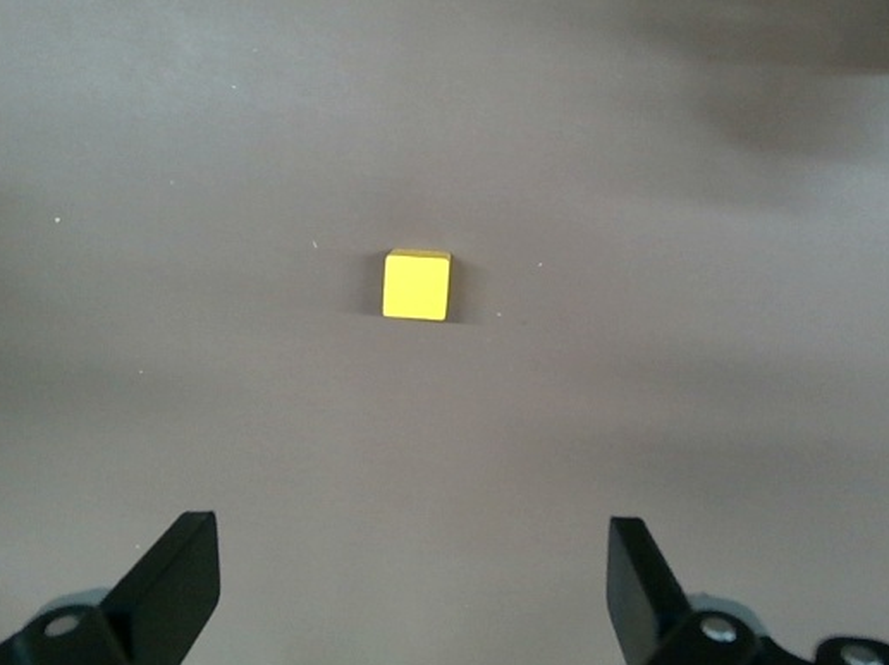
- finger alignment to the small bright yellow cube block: 2.3 centimeters to the left and 3.0 centimeters up.
